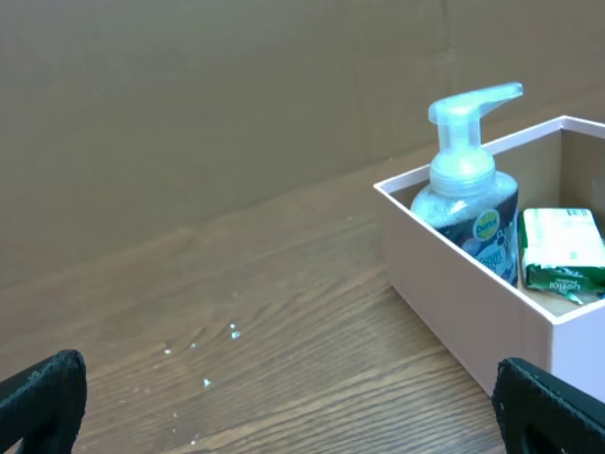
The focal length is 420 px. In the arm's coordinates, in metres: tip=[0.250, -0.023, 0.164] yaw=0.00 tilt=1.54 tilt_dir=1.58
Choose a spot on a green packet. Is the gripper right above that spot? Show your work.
Green packet: at (567, 260)
Going straight down, the gripper lands: below the picture
Offset right in the picture ≈ 0.178 m
Offset up in the picture ≈ 0.196 m
Picture right, in the arm's axes = (cos(yaw), sin(yaw)) = (cos(0.00), sin(0.00)) = (1.000, 0.000)
Picture up, in the arm's axes = (-sin(yaw), cos(yaw)) = (0.000, 1.000)
Move = offset right × picture right + offset up × picture up = 0.178 × (1.000, 0.000) + 0.196 × (0.000, 1.000) = (0.178, 0.196) m
Target = tip + move = (0.250, -0.023) + (0.178, 0.196) = (0.428, 0.173) m
Length of the move = √(0.178² + 0.196²) = 0.265 m
Lined up (within 0.02 m)? 0.265 ≥ 0.02, so no
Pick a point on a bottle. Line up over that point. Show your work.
Bottle: at (464, 204)
Going straight down, the gripper lands: below the picture
Offset right in the picture ≈ 0.103 m
Offset up in the picture ≈ 0.191 m
Picture right, in the arm's axes = (cos(yaw), sin(yaw)) = (cos(0.00), sin(0.00)) = (1.000, 0.000)
Picture up, in the arm's axes = (-sin(yaw), cos(yaw)) = (0.000, 1.000)
Move = offset right × picture right + offset up × picture up = 0.103 × (1.000, 0.000) + 0.191 × (0.000, 1.000) = (0.103, 0.191) m
Target = tip + move = (0.250, -0.023) + (0.103, 0.191) = (0.353, 0.168) m
Length of the move = √(0.103² + 0.191²) = 0.217 m
Lined up before moving (within 0.02 m)? 0.217 ≥ 0.02, so no
